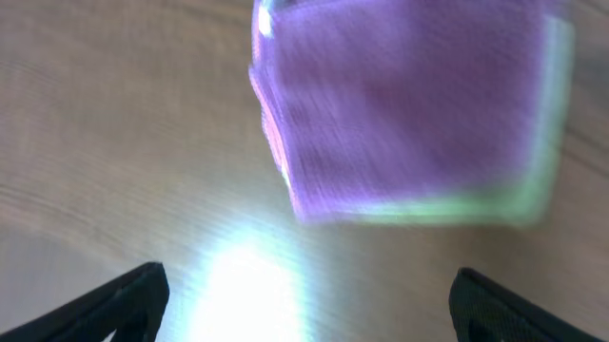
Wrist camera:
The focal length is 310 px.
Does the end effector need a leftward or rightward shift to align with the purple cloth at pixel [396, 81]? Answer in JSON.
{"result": "right"}
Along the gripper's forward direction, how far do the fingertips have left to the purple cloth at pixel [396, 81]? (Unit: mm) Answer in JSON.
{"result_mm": 145}
